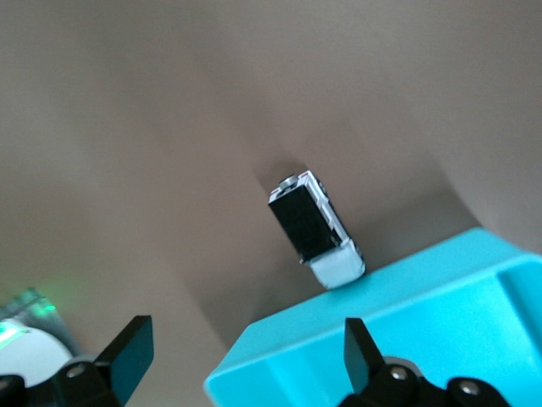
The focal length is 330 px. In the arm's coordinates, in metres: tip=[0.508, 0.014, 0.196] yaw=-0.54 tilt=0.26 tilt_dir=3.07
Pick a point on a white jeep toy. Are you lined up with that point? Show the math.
White jeep toy: at (315, 231)
Where the gripper would land: (296, 234)
Error right in the image ≈ 0.017 m
Error up in the image ≈ 0.004 m
Image right, in the arm's axes = (cos(yaw), sin(yaw)) = (cos(-0.54), sin(-0.54)) = (0.858, -0.514)
Image up, in the arm's axes = (-sin(yaw), cos(yaw)) = (0.514, 0.858)
Move = error right × image right + error up × image up = 0.017 × (0.858, -0.514) + 0.004 × (0.514, 0.858) = (0.017, -0.005) m
New position = tip + move = (0.508, 0.014) + (0.017, -0.005) = (0.525, 0.009) m
Distance to move = √(0.017² + (-0.005)²) = 0.018 m
Lined up (within 0.02 m)? 0.018 < 0.02, so yes
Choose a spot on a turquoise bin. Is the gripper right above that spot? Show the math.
Turquoise bin: at (440, 314)
Where the gripper would land: (296, 234)
Error right in the image ≈ 0.143 m
Error up in the image ≈ -0.090 m
Image right, in the arm's axes = (cos(yaw), sin(yaw)) = (cos(-0.54), sin(-0.54)) = (0.858, -0.514)
Image up, in the arm's axes = (-sin(yaw), cos(yaw)) = (0.514, 0.858)
Move = error right × image right + error up × image up = 0.143 × (0.858, -0.514) + (-0.090) × (0.514, 0.858) = (0.076, -0.151) m
New position = tip + move = (0.508, 0.014) + (0.076, -0.151) = (0.584, -0.137) m
Distance to move = √(0.076² + (-0.151)²) = 0.169 m
Lined up (within 0.02 m)? 0.169 ≥ 0.02, so no
